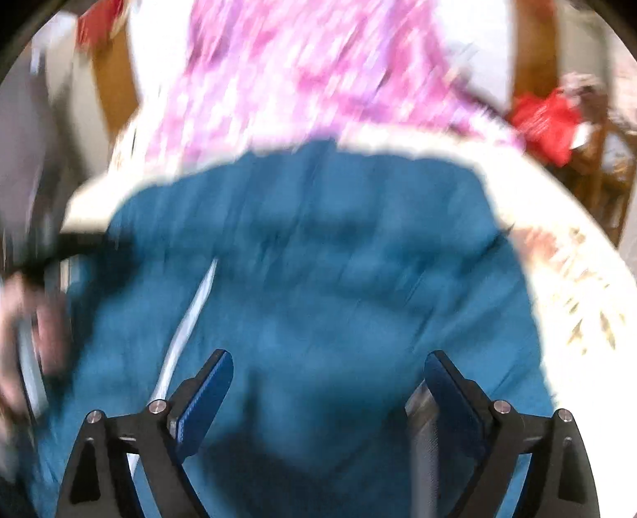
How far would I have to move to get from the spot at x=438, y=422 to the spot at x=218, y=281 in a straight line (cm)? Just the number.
19.8
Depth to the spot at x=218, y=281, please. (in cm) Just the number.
21.0
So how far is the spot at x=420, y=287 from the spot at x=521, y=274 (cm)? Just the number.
9.8
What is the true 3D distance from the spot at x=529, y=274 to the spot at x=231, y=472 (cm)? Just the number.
31.7
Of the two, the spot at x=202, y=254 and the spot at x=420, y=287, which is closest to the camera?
spot at x=420, y=287
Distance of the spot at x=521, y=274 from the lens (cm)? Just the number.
17.0
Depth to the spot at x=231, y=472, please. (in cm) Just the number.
9.7
